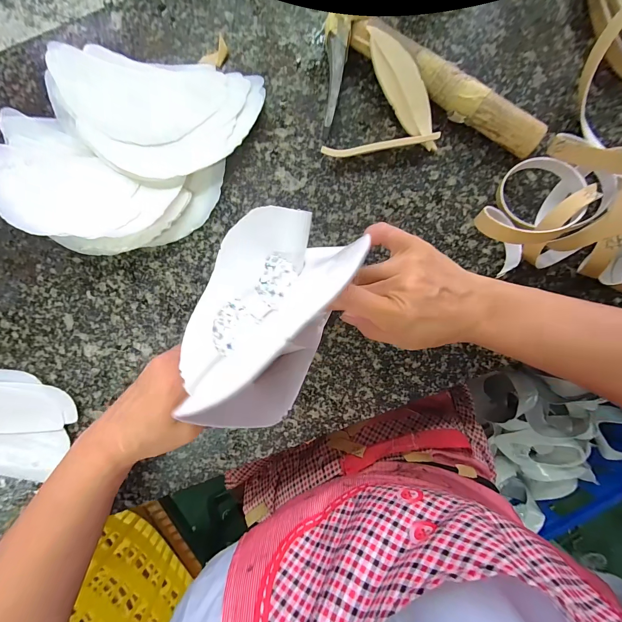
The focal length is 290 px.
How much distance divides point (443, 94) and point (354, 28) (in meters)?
0.08

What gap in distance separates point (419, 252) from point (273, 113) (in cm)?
16.2

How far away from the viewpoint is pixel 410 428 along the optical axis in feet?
1.08

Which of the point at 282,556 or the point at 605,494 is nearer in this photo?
the point at 282,556

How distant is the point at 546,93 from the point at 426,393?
10.42 inches

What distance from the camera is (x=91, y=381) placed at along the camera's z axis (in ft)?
0.82

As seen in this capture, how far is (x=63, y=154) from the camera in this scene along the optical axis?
8.83 inches

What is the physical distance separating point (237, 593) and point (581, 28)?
481 mm

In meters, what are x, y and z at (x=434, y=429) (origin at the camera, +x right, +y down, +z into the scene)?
(0.139, 0.134, 0.331)

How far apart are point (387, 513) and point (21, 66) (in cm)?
42.1

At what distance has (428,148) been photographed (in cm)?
23.3

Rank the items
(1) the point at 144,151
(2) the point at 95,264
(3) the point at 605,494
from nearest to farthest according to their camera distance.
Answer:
(1) the point at 144,151, (2) the point at 95,264, (3) the point at 605,494

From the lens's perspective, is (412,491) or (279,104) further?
(279,104)

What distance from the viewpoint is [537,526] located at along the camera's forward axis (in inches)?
29.62

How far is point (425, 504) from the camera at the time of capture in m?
0.18

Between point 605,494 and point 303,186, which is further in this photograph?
point 605,494

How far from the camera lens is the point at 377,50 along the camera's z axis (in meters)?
0.21

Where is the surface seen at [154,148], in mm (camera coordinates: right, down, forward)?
(-119, -123, 221)

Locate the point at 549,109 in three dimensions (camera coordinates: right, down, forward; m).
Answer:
(0.194, -0.164, 0.238)

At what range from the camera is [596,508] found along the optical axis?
0.78 m

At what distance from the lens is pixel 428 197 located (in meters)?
0.24

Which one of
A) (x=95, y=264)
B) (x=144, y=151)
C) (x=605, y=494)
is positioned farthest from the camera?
(x=605, y=494)

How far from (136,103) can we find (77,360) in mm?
212
